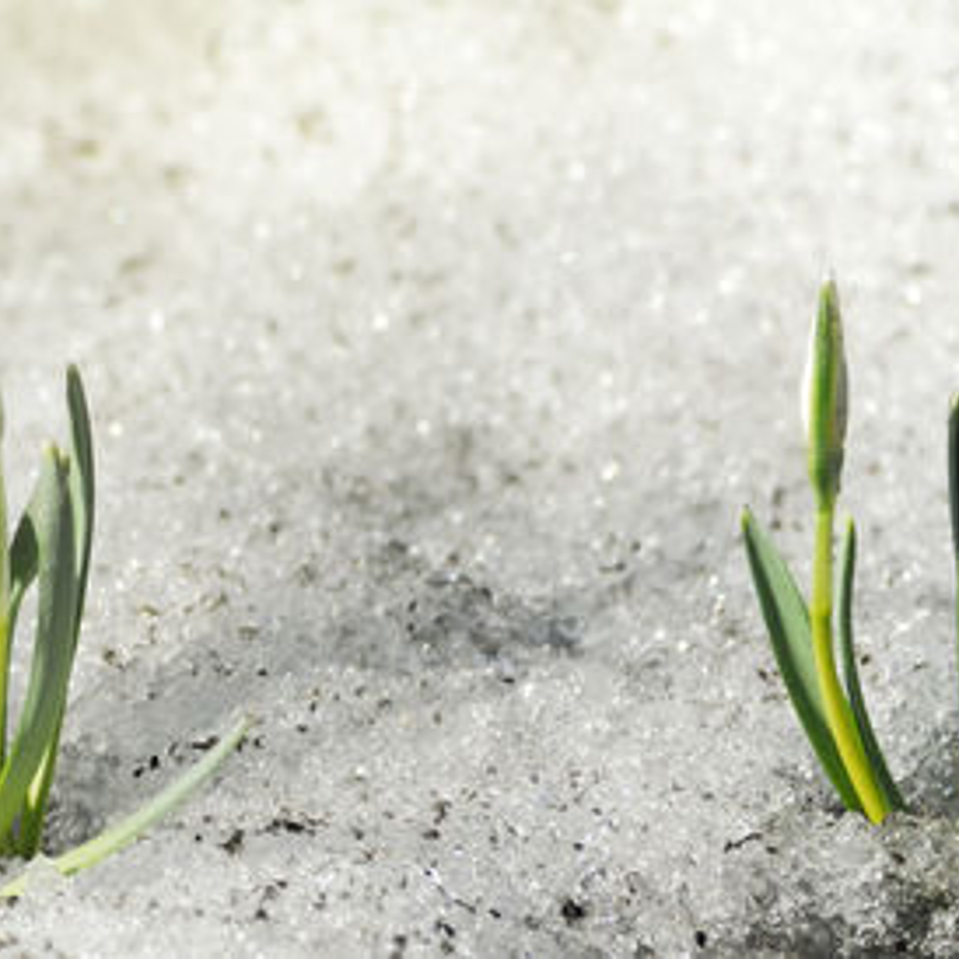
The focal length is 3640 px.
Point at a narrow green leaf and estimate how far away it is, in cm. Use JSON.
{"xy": [78, 582], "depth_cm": 45.9}
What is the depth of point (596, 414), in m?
0.594
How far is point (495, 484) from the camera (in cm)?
58.4
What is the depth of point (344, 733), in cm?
50.7
